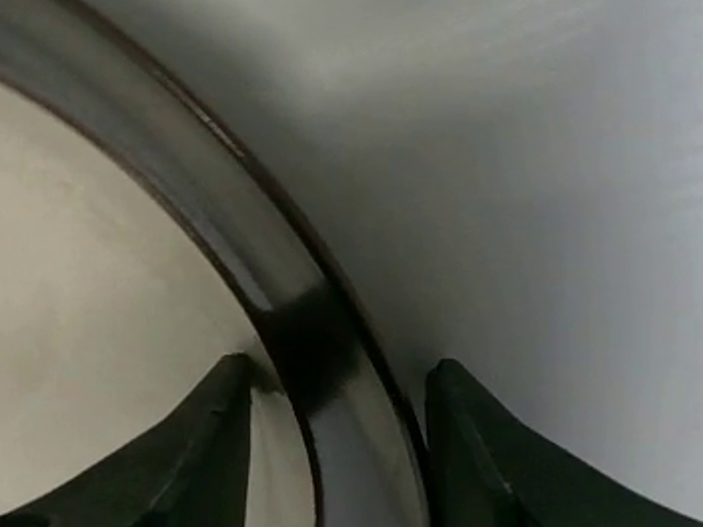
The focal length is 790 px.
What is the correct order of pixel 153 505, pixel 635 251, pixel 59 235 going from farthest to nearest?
pixel 59 235, pixel 635 251, pixel 153 505

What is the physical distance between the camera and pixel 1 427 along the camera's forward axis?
174mm

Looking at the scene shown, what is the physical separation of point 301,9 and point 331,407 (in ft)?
0.218

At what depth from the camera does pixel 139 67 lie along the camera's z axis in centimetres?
12.3

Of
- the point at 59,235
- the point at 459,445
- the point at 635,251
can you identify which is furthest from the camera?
the point at 59,235

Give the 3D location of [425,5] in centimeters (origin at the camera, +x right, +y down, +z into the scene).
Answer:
(1.1, -3.9, 11.7)

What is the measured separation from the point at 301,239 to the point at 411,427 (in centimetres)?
3.9

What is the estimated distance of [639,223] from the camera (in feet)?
0.404

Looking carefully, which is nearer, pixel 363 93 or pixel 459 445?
pixel 459 445

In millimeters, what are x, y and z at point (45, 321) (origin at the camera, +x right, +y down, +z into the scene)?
(-61, 12, 156)

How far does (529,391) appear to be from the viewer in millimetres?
142

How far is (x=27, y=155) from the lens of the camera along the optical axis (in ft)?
0.458

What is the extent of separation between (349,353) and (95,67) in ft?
0.202

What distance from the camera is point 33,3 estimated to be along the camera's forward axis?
12.2 cm

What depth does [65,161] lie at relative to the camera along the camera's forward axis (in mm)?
138

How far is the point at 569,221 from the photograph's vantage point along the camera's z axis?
0.414 ft

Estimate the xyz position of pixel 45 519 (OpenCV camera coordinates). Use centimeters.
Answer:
(-2.9, 2.5, 7.6)

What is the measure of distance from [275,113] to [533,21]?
4.4cm

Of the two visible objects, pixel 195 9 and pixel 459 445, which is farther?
pixel 195 9

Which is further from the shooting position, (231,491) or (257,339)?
(257,339)

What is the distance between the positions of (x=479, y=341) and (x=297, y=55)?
5.8 cm

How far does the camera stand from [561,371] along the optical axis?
0.455 ft
